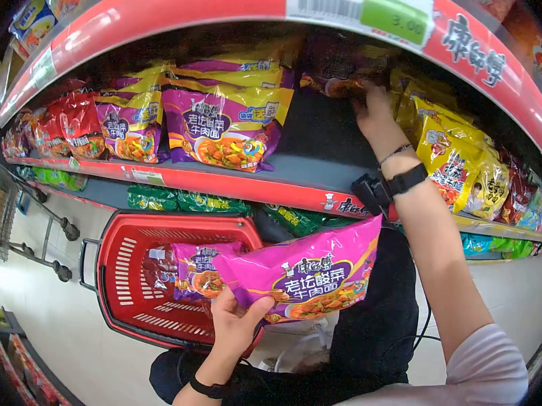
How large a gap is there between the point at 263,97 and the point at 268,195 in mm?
161

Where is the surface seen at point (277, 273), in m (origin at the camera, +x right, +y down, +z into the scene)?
(0.006, 0.072, 0.205)

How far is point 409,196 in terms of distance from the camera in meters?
0.235

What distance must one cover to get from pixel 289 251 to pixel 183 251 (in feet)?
1.196

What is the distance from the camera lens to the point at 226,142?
0.284m

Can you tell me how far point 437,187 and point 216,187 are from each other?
0.378m

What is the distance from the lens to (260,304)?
221 millimetres

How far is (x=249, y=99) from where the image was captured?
24.4 cm

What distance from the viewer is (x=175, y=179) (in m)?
0.351

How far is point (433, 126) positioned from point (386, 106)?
0.284 ft

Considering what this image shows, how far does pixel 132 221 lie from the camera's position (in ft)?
1.568

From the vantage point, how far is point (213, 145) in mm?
291

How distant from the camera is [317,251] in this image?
205mm

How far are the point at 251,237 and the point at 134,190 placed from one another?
38.0cm

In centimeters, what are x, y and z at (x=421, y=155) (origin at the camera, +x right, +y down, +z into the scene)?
(24.1, -7.6, 26.5)

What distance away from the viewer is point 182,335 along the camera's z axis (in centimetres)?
38.6

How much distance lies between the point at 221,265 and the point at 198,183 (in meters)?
0.184

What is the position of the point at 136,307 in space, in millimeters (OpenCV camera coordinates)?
(-405, 314, 472)
